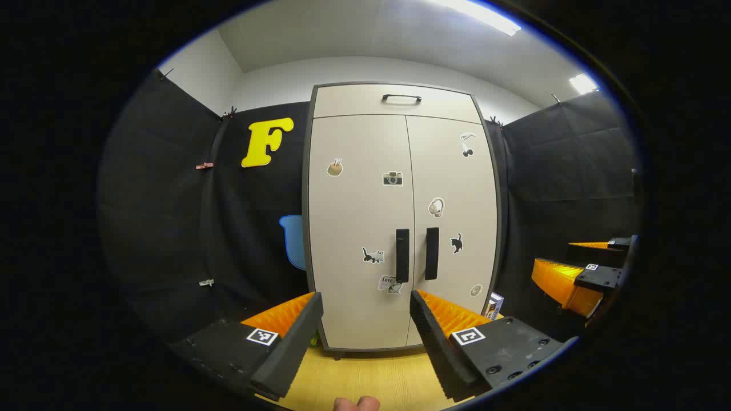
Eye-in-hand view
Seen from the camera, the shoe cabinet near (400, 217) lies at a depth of 0.431 metres.
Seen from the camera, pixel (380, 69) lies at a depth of 1.018 metres.
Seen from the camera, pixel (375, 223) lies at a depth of 0.431 metres.
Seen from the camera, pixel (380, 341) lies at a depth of 0.425 metres.
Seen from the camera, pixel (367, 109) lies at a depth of 0.441 metres.
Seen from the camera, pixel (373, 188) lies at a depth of 0.433 metres.
